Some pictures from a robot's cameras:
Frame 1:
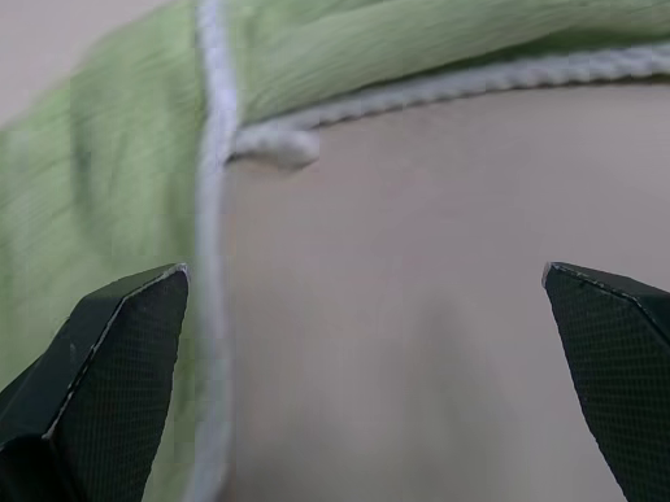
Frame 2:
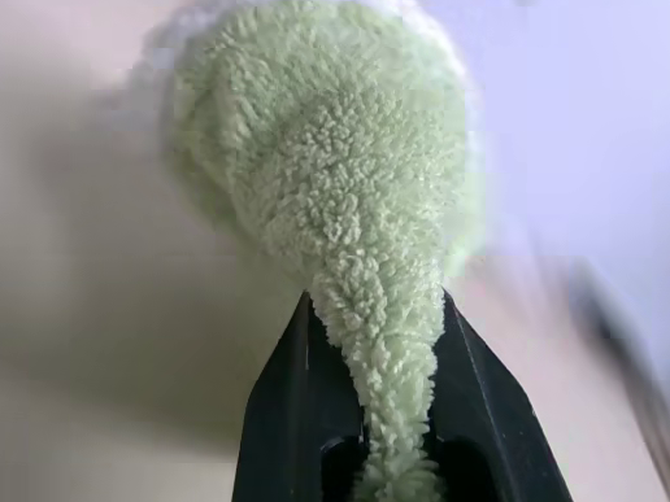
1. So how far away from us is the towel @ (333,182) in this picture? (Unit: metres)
0.073 metres
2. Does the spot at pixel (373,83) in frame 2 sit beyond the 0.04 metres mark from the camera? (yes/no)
yes
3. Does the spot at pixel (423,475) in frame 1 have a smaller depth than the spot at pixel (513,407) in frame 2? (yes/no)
no
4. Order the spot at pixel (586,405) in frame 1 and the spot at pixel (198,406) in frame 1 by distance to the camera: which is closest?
the spot at pixel (586,405) in frame 1
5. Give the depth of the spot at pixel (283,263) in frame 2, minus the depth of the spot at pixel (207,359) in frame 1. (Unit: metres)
-0.061 metres
